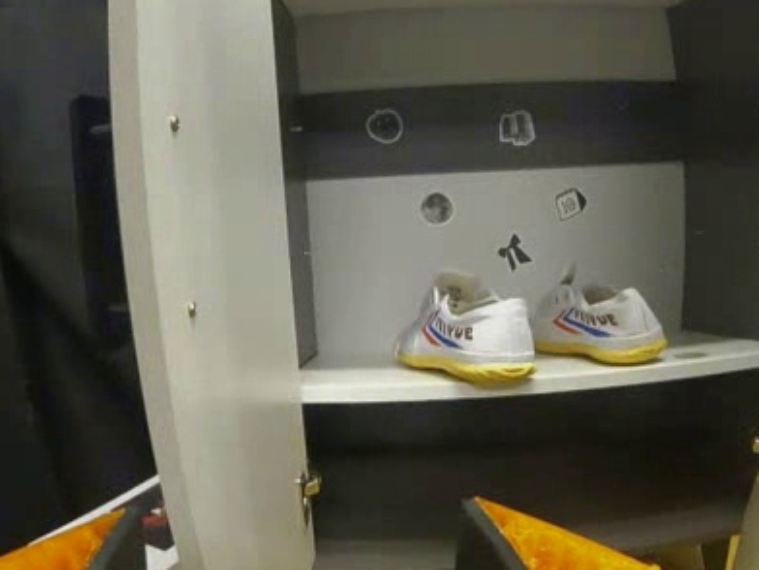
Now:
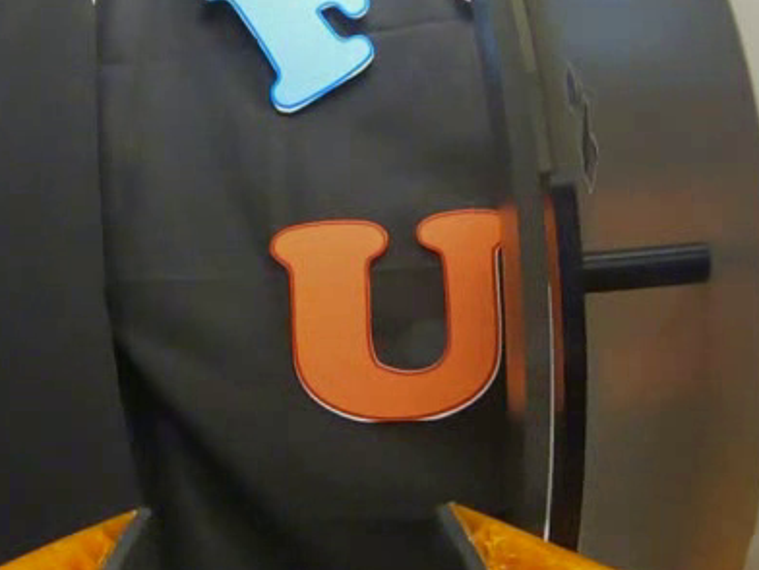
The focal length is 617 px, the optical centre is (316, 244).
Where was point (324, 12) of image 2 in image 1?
out of view
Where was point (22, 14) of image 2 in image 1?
out of view
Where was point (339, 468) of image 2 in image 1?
hidden
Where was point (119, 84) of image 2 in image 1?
[4, 26]
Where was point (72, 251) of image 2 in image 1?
out of view
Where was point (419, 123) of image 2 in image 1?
hidden
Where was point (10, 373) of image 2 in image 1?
out of view
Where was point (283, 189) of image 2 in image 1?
hidden
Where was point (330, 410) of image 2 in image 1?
hidden
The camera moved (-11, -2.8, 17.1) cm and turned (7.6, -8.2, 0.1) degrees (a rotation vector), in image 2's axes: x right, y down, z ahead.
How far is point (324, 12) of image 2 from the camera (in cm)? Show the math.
In image 1: out of view, so can't triangulate
Estimated depth ≈ 90.2 cm
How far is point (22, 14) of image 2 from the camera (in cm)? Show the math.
In image 1: out of view, so can't triangulate
Estimated depth ≈ 76.2 cm
